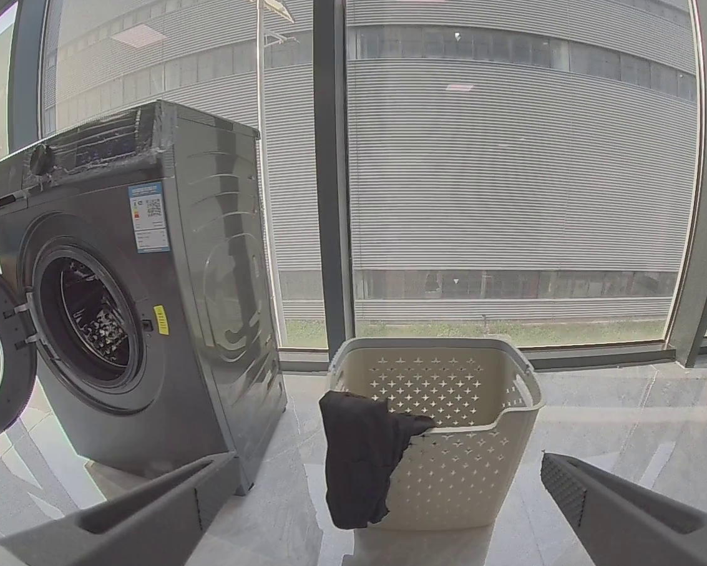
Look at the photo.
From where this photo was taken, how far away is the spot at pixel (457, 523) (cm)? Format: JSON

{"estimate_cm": 55.1}

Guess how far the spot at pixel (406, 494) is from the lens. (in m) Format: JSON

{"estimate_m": 0.522}

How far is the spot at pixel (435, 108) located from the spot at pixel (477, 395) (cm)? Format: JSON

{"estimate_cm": 85.7}

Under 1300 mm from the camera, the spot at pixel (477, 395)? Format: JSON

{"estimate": true}

